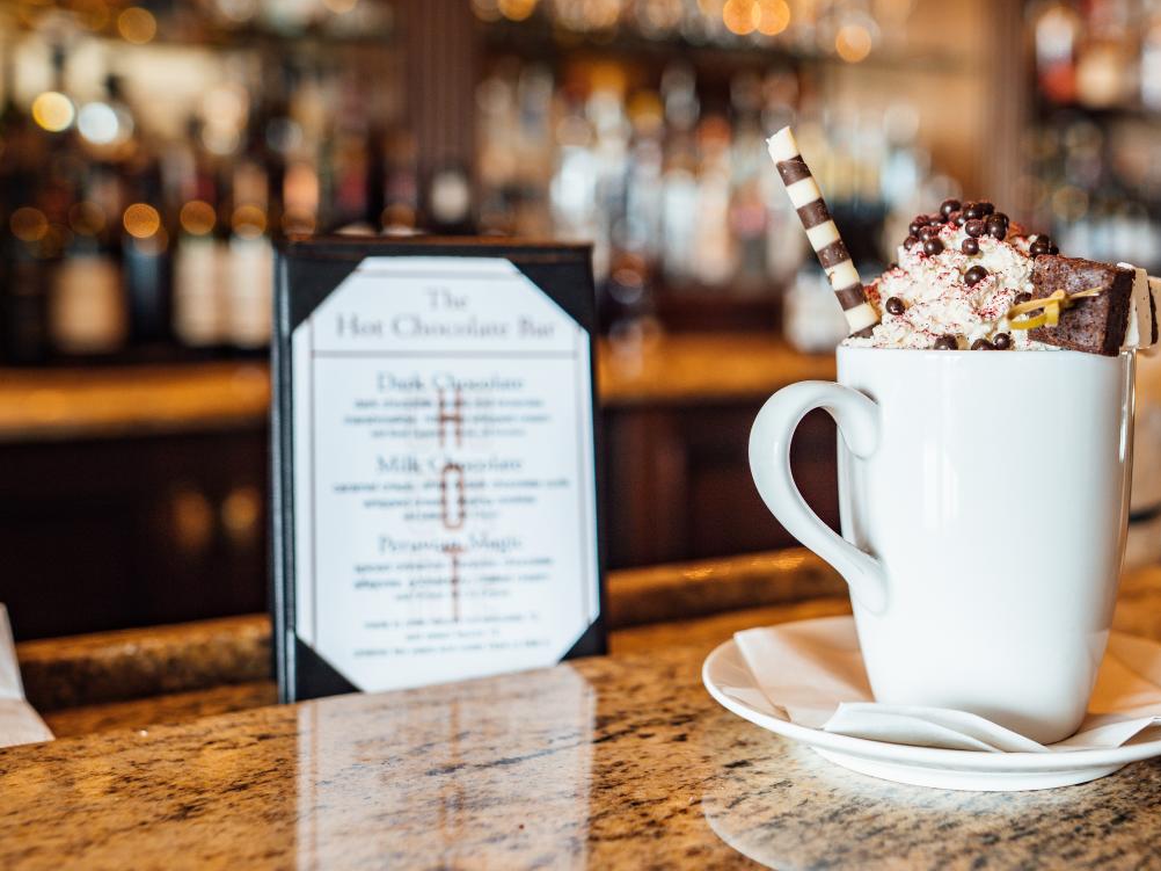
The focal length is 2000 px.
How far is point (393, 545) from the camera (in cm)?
69.2
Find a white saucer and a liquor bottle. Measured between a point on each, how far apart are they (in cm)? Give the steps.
White saucer: at (980, 763), depth ≈ 56.5 cm
Liquor bottle: at (93, 236), depth ≈ 179.7 cm
Offset across the image ≈ 67.2 cm
Depth offset = 179.7 - 56.5 = 123.2 cm
Total distance = sqrt(offset across the image^2 + depth offset^2) = sqrt(67.2^2 + 123.2^2) = 140.3 cm
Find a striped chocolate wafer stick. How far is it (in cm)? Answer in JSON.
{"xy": [820, 233], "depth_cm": 62.9}
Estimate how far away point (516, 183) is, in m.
2.152
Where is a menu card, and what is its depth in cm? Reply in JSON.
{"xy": [431, 464], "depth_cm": 70.1}
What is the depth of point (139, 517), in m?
1.580
